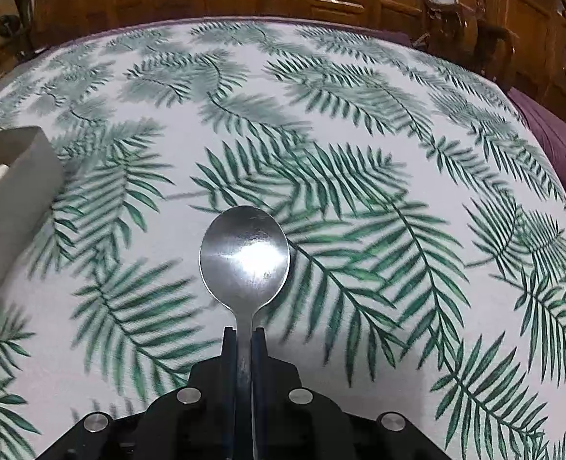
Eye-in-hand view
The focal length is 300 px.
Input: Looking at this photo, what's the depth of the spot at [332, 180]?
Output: Approximately 211 millimeters
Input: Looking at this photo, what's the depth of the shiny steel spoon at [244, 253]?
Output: Approximately 144 millimeters
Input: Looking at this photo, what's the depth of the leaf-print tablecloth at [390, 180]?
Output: Approximately 216 millimeters
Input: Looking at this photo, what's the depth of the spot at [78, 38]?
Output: Approximately 1102 millimeters
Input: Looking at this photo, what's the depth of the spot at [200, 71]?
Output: Approximately 328 millimeters
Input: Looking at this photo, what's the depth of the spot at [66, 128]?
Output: Approximately 263 millimeters
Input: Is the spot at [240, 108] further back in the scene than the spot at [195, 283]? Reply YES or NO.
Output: YES
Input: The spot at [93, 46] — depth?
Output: Approximately 502 millimeters
